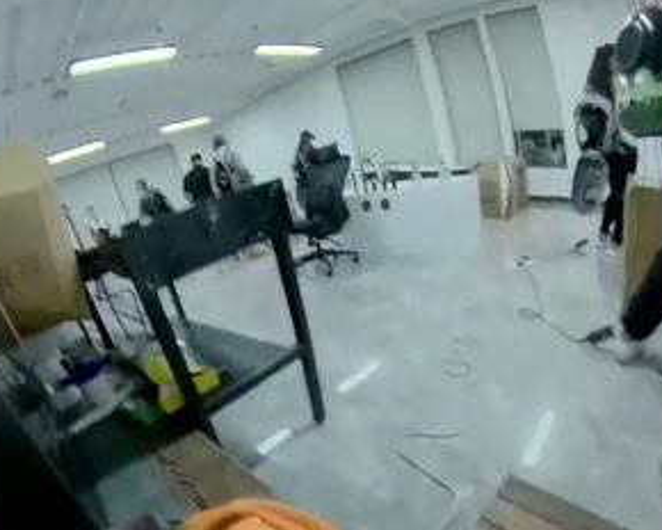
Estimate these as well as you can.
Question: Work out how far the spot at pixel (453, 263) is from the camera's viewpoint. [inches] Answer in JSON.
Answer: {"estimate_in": 113.4}

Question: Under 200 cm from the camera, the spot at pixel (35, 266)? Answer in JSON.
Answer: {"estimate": true}

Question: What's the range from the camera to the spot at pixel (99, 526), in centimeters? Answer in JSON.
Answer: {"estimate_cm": 36.7}

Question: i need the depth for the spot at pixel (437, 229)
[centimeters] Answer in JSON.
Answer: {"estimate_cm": 310.2}

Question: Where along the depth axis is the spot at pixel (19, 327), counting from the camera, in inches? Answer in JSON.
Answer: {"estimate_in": 29.7}

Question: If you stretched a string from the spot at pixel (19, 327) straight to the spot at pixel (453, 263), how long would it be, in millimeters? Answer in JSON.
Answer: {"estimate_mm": 2832}

